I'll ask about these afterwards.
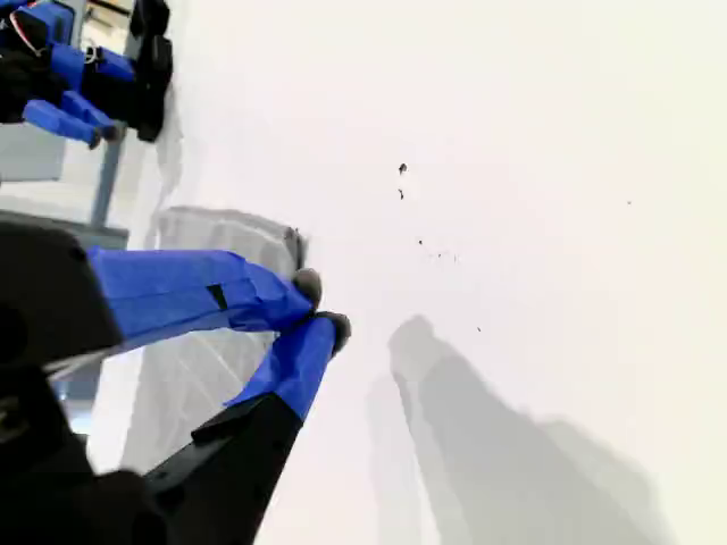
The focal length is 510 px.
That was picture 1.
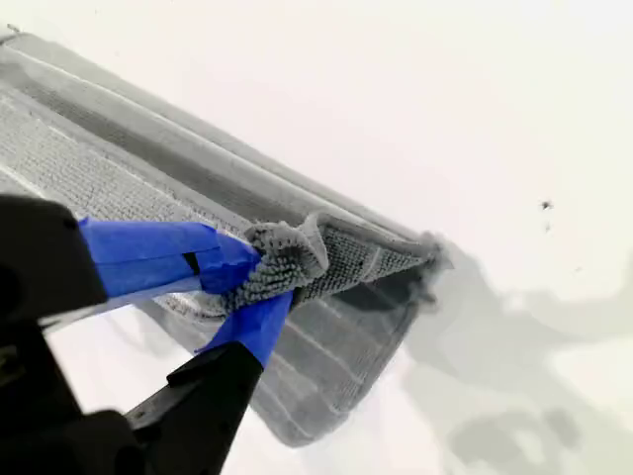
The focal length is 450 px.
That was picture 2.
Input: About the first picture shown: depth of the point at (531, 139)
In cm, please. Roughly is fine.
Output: about 14 cm
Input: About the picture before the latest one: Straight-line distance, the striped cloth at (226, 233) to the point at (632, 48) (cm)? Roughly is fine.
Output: about 24 cm
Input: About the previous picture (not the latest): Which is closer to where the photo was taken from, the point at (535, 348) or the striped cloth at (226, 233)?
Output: the point at (535, 348)
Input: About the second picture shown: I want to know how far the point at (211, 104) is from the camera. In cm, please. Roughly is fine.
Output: about 25 cm
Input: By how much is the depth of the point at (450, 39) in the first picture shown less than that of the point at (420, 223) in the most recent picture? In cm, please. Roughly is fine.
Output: 3 cm
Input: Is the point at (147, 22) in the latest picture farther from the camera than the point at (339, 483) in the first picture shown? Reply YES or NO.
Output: YES
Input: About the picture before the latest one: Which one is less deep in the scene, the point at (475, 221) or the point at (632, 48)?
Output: the point at (632, 48)
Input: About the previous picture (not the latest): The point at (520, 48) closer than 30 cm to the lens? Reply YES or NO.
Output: YES
